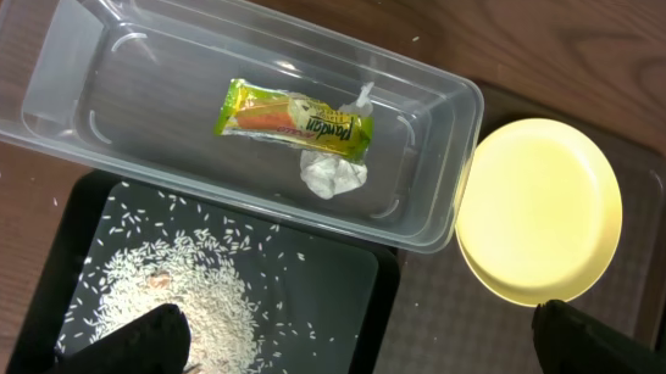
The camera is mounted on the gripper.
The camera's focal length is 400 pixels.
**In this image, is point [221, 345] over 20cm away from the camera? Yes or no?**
yes

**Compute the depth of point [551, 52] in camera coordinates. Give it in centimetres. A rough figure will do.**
41

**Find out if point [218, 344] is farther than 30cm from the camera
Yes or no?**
yes

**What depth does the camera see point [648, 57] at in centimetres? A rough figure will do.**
43

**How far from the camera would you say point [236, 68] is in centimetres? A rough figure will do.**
37

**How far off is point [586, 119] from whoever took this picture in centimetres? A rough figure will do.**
41

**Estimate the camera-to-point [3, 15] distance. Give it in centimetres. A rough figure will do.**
28

